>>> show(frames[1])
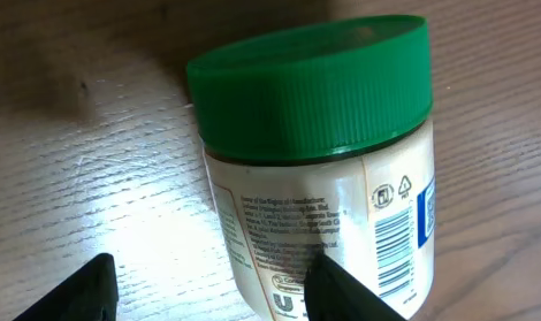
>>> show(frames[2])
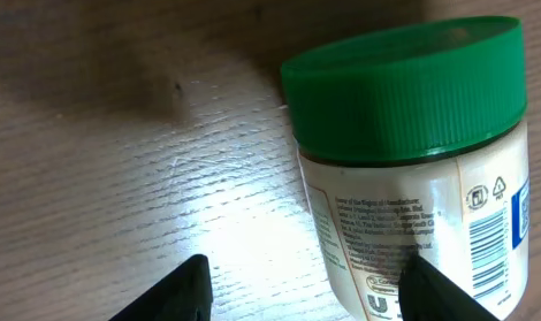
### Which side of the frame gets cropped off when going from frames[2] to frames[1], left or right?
left

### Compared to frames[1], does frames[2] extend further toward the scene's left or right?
left

